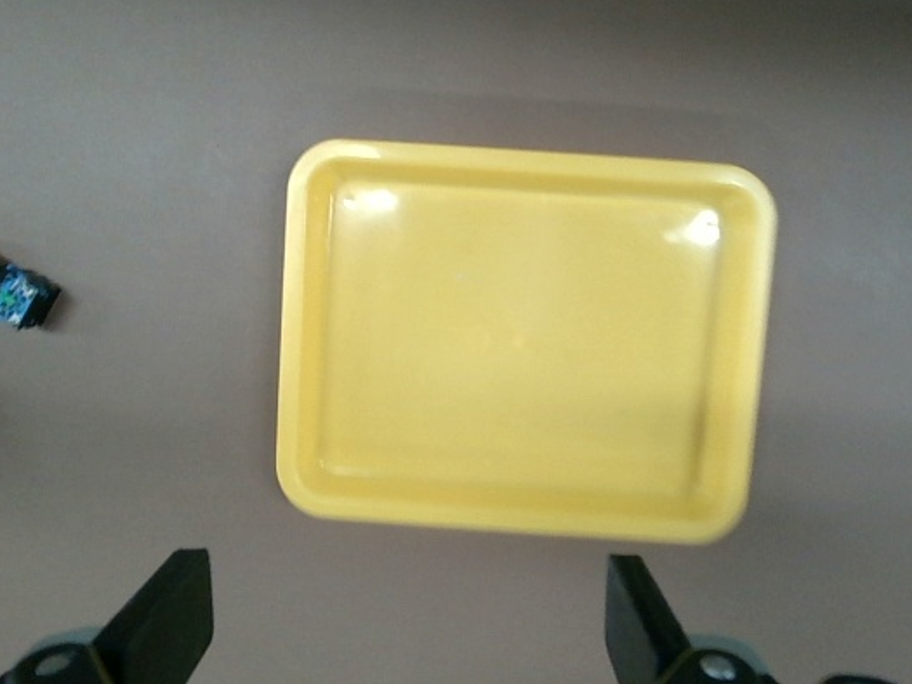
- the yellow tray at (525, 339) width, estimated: 339 millimetres
